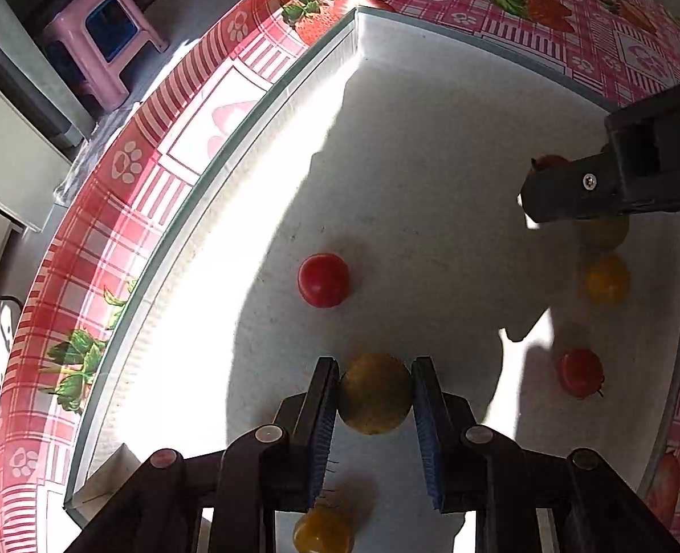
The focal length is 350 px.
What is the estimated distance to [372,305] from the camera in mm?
139

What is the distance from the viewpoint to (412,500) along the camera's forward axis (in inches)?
4.50

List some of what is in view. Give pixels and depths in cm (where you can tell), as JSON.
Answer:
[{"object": "pink stool", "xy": [104, 33]}, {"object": "greenish fruit", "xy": [603, 229], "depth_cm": 12.4}, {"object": "orange tomato", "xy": [322, 534], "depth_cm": 10.0}, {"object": "yellow tomato", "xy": [606, 279], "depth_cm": 11.9}, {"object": "white tray", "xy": [428, 144], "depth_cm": 16.2}, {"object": "yellow-green fruit", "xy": [374, 393], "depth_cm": 10.4}]

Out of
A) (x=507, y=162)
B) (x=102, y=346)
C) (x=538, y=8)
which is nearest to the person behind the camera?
(x=102, y=346)

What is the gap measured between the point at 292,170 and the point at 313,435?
0.402ft

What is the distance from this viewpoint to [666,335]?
0.105 m

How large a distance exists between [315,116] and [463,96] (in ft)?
0.277

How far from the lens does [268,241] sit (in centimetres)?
15.1

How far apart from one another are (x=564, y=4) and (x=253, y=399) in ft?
1.332

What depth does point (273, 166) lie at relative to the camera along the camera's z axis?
162 millimetres

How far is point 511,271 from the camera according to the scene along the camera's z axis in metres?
0.139

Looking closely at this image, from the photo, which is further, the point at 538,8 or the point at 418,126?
the point at 538,8

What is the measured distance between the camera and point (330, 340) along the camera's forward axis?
0.136 meters

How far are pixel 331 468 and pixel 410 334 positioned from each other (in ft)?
0.201

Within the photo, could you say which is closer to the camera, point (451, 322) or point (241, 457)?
point (241, 457)

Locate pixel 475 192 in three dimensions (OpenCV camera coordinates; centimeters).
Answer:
(6.3, -3.9, 15.2)

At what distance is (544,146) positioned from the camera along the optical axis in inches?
6.22

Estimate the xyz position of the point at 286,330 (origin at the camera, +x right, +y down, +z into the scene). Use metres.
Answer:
(-0.021, 0.022, 0.139)
